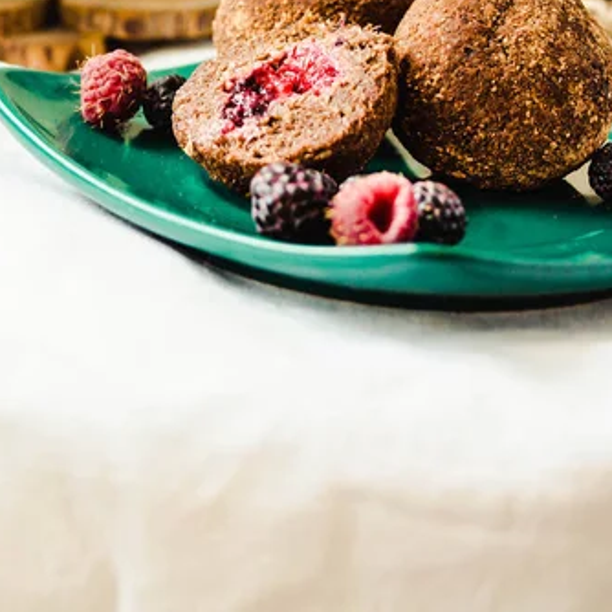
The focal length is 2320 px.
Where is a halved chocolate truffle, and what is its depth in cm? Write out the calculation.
Pixel: (290, 105)
Edges: (174, 134), (396, 77)
Size in the image = sqrt((396 - 174)**2 + (134 - 77)**2) = 229 px
Actual size ~ 4.5 cm
Distance = focal length * actual size / size in the image = 2320 * 4.5 / 229 = 45.6 cm
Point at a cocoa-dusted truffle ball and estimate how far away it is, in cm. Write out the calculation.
Pixel: (504, 79)
Edges: (415, 2), (592, 153)
Size in the image = sqrt((592 - 415)**2 + (153 - 2)**2) = 233 px
Actual size ~ 4.6 cm
Distance = focal length * actual size / size in the image = 2320 * 4.6 / 233 = 45.8 cm
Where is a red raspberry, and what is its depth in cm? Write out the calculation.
Pixel: (374, 211)
Edges: (330, 218), (416, 204)
Size in the image = sqrt((416 - 330)**2 + (218 - 204)**2) = 87 px
Actual size ~ 1.6 cm
Distance = focal length * actual size / size in the image = 2320 * 1.6 / 87 = 42.7 cm
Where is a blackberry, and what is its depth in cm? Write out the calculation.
Pixel: (292, 202)
Edges: (251, 182), (327, 220)
Size in the image = sqrt((327 - 251)**2 + (220 - 182)**2) = 85 px
Actual size ~ 1.6 cm
Distance = focal length * actual size / size in the image = 2320 * 1.6 / 85 = 43.7 cm
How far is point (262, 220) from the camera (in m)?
0.43
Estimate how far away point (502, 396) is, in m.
0.41
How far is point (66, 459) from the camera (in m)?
0.40
